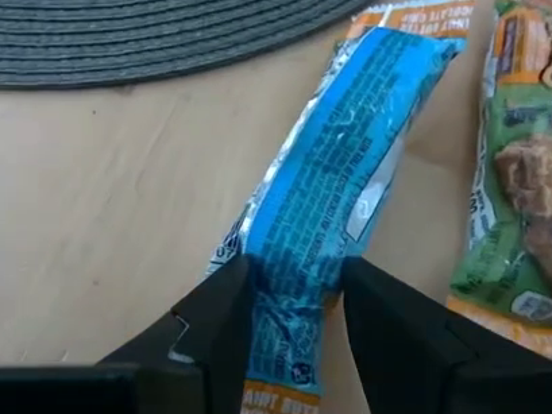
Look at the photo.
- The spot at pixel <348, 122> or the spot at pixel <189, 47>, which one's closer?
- Measured from the camera, the closer of the spot at pixel <189, 47> and the spot at pixel <348, 122> is the spot at pixel <348, 122>.
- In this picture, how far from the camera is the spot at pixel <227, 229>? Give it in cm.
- The spot at pixel <227, 229> has a depth from the camera of 12.5 centimeters.
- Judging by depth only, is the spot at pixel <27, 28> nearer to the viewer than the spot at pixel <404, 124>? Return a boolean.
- false
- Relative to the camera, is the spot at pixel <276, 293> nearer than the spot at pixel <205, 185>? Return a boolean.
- true
